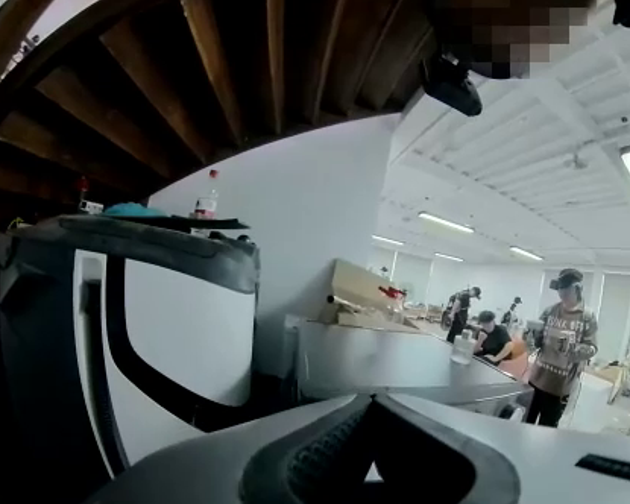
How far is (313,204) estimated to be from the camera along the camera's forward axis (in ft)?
5.841

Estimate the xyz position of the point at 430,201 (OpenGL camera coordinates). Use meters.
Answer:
(1.858, 0.895, -3.460)

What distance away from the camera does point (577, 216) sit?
1993 millimetres

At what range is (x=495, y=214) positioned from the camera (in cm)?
301.9

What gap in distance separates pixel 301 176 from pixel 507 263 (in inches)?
206.06

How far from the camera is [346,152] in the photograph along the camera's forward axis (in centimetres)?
179.8

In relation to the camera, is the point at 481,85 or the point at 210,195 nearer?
the point at 210,195

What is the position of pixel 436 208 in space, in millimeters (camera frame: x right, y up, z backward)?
(2116, 832, -3705)

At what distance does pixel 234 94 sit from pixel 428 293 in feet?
16.307

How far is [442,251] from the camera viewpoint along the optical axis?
14.420 ft

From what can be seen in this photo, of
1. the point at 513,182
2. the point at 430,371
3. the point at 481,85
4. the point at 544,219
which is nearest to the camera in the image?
the point at 430,371

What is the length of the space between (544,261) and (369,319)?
17.848ft

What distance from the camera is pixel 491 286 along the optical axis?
420.3cm

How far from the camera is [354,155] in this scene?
181.4 cm

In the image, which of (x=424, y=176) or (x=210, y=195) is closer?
(x=210, y=195)

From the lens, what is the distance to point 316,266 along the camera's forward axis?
5.876ft

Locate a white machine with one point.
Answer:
(158, 336)

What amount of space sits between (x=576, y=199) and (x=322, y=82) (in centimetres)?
323.7
